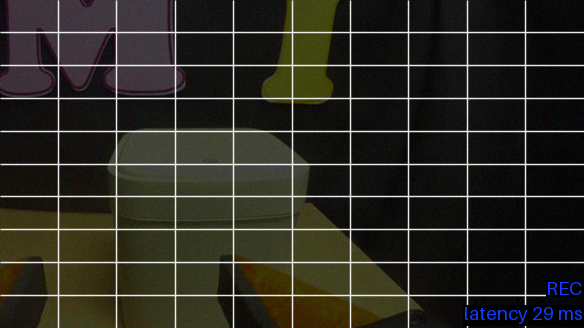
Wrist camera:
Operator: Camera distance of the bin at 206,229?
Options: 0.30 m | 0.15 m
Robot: 0.30 m
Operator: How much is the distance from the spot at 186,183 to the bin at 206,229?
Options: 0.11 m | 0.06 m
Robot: 0.06 m
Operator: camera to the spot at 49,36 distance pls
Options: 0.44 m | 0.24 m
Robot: 0.44 m
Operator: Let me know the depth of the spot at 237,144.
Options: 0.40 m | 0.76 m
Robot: 0.40 m
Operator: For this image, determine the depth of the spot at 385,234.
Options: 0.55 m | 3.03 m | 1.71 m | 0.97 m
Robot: 0.97 m
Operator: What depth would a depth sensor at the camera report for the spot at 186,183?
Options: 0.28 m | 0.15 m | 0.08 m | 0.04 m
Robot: 0.28 m
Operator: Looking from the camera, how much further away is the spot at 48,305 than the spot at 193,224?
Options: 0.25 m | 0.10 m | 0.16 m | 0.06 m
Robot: 0.10 m
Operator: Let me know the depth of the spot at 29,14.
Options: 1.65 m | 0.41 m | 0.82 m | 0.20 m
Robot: 0.41 m
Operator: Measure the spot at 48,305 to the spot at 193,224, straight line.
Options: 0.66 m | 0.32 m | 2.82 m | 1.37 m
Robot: 0.32 m
